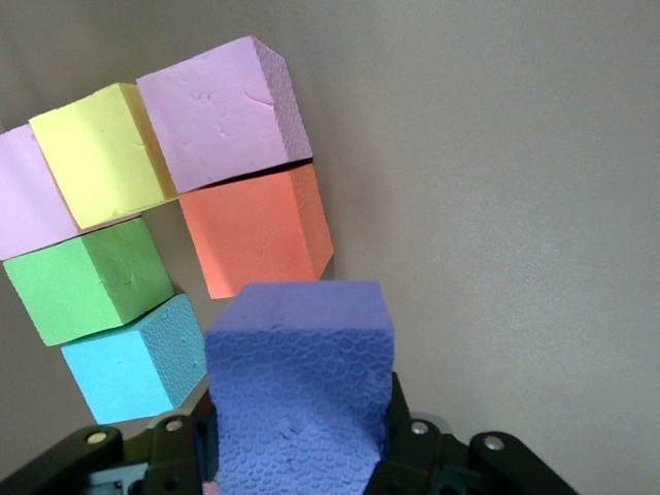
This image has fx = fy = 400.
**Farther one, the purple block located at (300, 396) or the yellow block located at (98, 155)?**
The more distant is the yellow block.

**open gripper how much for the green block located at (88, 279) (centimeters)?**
5.7 centimeters, roughly.

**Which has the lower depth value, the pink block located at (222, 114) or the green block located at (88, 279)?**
The pink block is nearer the lens.

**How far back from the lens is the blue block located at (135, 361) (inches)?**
Maybe 9.5 inches.

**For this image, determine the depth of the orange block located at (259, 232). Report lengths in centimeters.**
Roughly 20.4 centimeters from the viewpoint.

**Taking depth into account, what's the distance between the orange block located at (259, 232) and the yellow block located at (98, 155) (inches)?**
Best guess: 3.7 inches.

